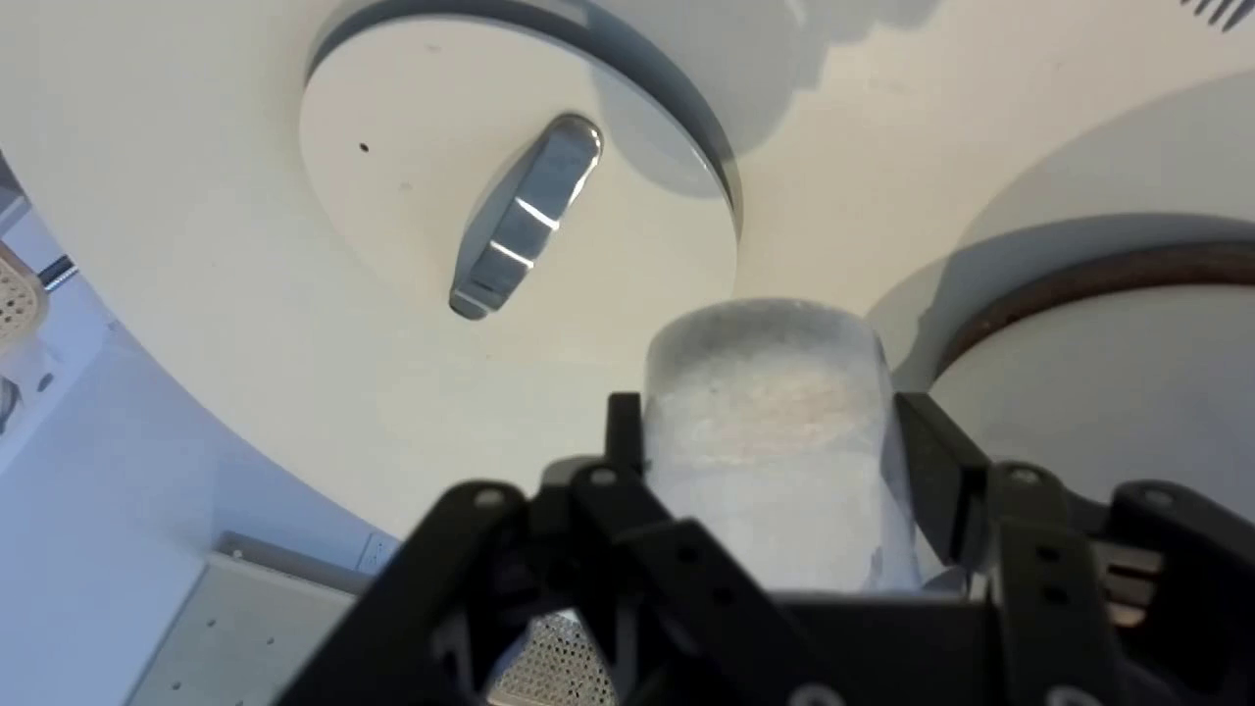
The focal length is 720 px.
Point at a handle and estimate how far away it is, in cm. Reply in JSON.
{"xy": [569, 145], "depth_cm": 27.0}
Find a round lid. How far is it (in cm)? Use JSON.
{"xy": [494, 204], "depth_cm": 30.9}
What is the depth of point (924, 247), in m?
0.297
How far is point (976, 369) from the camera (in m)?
0.291
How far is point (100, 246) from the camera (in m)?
0.459
